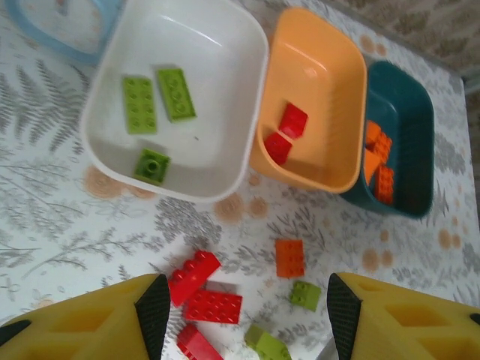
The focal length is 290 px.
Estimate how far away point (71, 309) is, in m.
0.069
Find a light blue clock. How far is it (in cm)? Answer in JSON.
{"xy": [52, 30], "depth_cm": 28.7}
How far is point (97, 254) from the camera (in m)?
0.294
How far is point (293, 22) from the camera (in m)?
0.407
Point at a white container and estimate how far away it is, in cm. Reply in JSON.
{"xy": [202, 67], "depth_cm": 38.1}
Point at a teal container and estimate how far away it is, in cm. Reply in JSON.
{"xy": [413, 119], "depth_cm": 52.7}
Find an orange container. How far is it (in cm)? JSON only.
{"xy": [314, 82], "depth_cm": 47.1}
